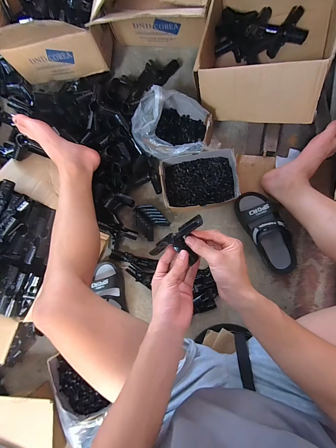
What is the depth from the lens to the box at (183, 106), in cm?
67.6
